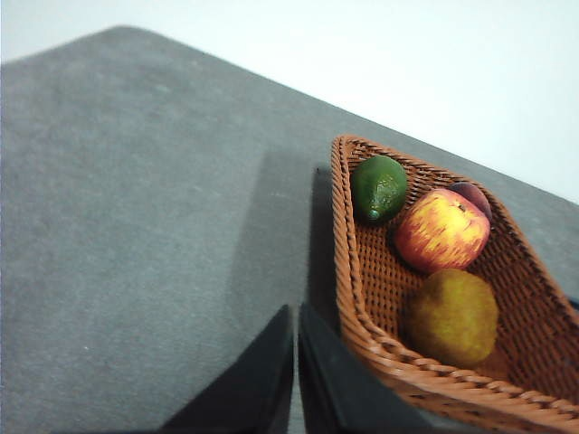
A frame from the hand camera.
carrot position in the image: No carrot in view.
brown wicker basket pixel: x=348, y=272
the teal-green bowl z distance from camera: Not found.
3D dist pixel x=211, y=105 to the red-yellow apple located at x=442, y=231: 33.0 centimeters.
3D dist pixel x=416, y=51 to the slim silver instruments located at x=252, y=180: No slim silver instruments in view.
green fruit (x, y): x=379, y=187
